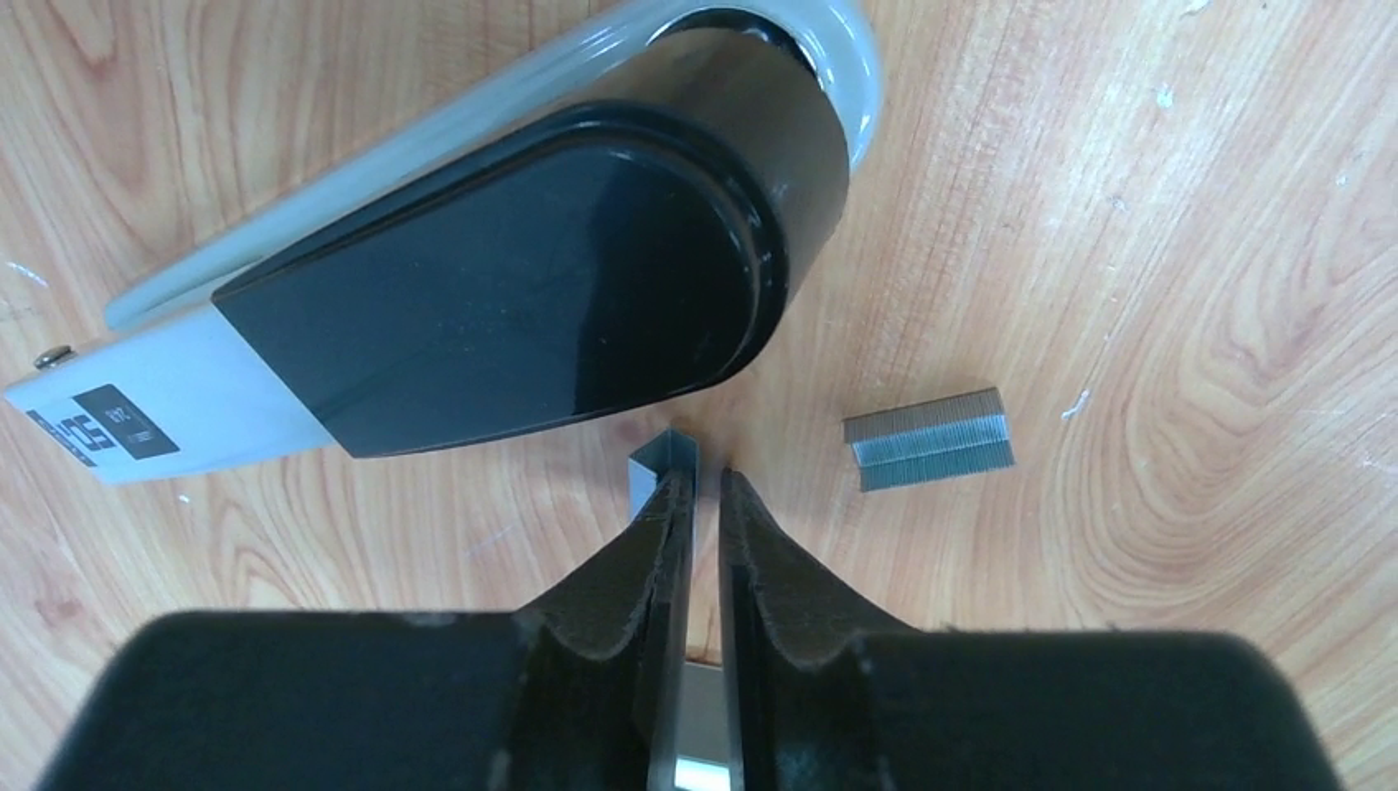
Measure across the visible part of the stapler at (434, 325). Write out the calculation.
Actual size ≈ 12.5 cm
Edges: (169, 476), (879, 74)
Size in the image = √((879 − 169)² + (476 − 74)²) = 816 px
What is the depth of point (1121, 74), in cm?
9.6
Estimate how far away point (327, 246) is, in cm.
6.7
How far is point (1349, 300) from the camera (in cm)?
10.9
